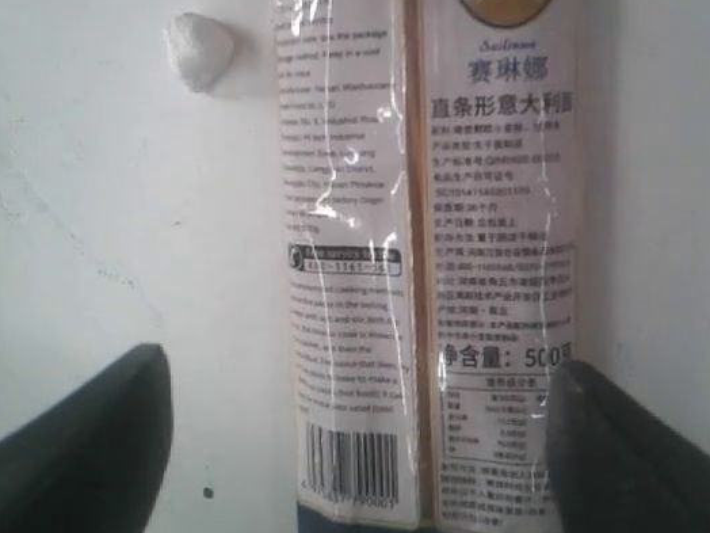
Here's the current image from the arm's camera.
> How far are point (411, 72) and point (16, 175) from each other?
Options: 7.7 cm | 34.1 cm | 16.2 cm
16.2 cm
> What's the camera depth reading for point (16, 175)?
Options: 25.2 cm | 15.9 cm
25.2 cm
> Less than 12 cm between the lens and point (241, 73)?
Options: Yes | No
No
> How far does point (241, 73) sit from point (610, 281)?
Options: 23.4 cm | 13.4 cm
13.4 cm
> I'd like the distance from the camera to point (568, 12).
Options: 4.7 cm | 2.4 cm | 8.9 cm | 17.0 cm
17.0 cm
